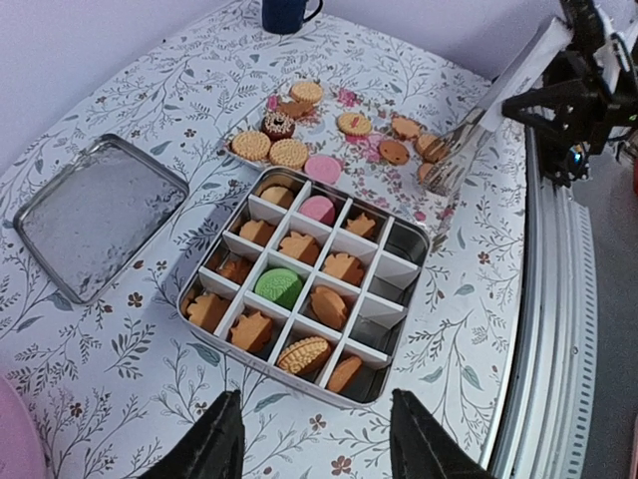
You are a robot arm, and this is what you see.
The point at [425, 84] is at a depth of 566 mm.
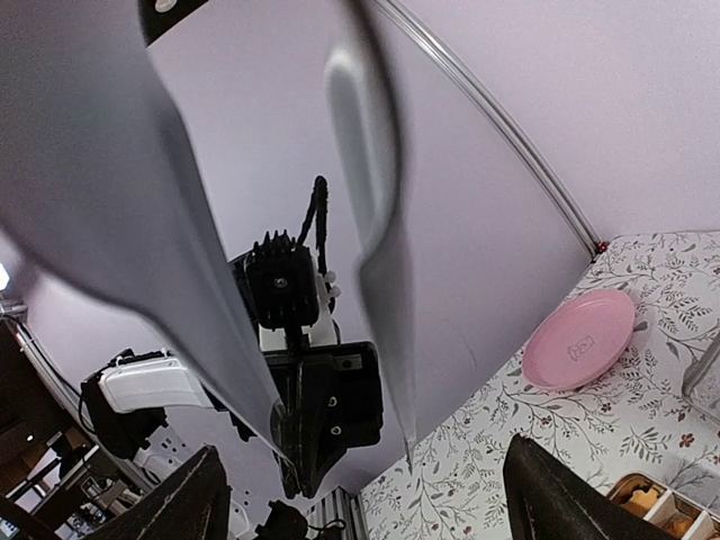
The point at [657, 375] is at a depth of 347 mm.
